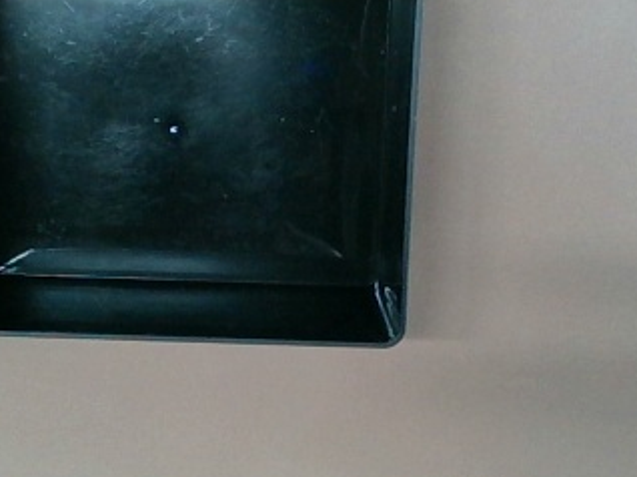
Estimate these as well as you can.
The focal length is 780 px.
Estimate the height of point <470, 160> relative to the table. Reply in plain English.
Its height is 0.0 in.
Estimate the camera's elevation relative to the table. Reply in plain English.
The camera is at 21.9 in.
